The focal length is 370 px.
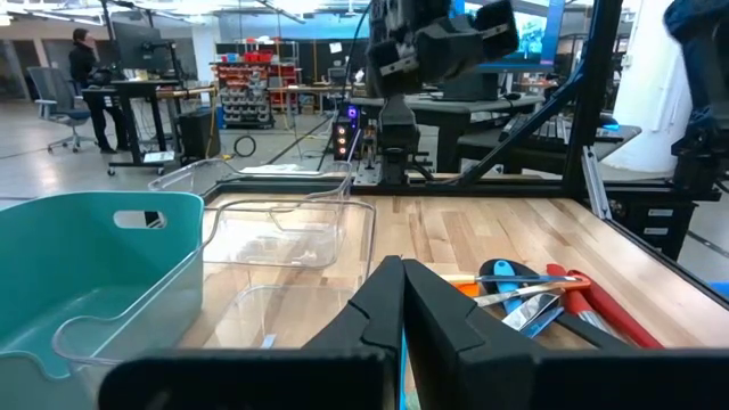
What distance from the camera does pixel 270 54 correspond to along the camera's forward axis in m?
4.372

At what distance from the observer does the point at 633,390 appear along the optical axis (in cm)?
3.6

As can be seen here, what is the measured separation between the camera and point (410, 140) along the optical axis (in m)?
0.727

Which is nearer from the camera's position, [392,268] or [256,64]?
[392,268]

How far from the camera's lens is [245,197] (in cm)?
70.5

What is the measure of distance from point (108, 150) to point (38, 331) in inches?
155.11

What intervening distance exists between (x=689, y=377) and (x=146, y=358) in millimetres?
52

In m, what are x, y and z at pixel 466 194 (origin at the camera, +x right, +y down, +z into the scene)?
(0.195, -0.029, 0.728)

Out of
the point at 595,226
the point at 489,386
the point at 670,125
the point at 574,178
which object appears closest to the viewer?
the point at 489,386

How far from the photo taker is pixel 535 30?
1.143 m

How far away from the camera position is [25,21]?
400.4cm

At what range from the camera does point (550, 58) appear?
3.897ft

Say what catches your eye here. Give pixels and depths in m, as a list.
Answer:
- utensils (535, 301): 0.371 m

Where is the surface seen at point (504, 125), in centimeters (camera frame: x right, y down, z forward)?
(42.2, -25.6, 113.7)

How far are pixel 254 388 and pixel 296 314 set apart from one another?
14.94 inches

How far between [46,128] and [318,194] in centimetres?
545.1

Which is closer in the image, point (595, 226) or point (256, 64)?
point (595, 226)

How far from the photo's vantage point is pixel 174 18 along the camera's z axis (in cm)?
419.3
